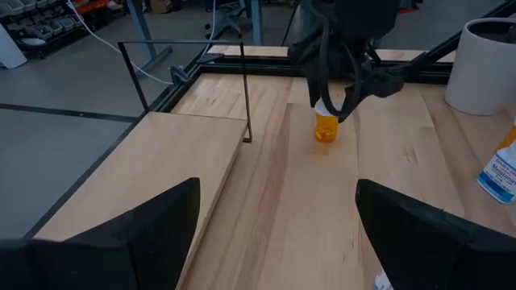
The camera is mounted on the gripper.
How far ahead along the tool axis is the white bottle at 497,177 from the TCP? Measure in cm. It's 21.6 cm.
how far sideways is the white bottle at 497,177 from the tool tip
Measure in cm. Approximately 30.7 cm right.
